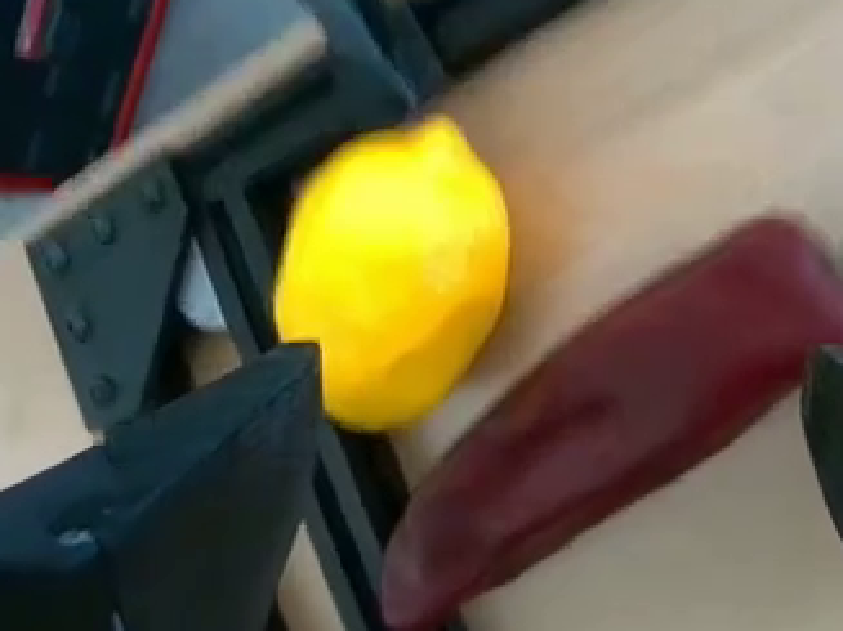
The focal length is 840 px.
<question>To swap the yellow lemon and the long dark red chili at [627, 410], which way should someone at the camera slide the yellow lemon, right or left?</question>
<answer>right</answer>
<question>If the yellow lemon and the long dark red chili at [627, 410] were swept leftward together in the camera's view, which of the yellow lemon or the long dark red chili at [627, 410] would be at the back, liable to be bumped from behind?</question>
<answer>the long dark red chili</answer>
